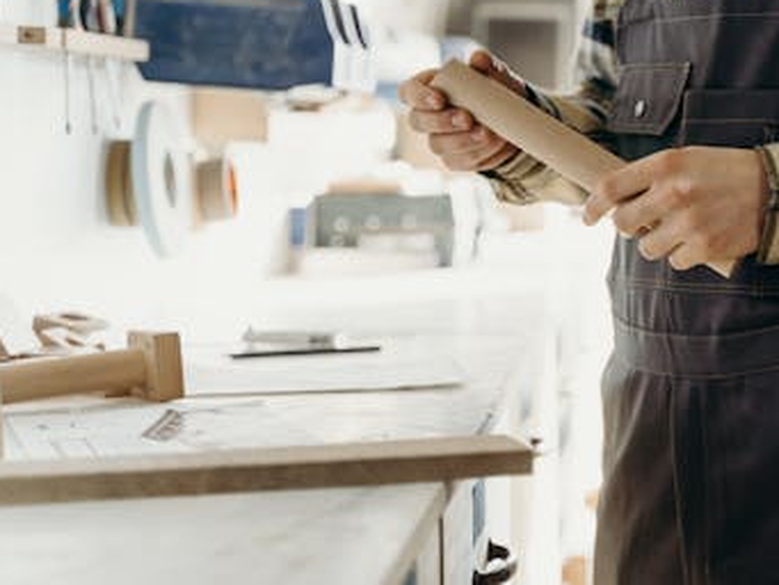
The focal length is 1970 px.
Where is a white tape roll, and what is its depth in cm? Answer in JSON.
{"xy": [161, 181], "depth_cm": 231.6}
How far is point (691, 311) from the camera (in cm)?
172.5
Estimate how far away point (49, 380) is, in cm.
181.5
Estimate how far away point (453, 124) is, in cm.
186.6
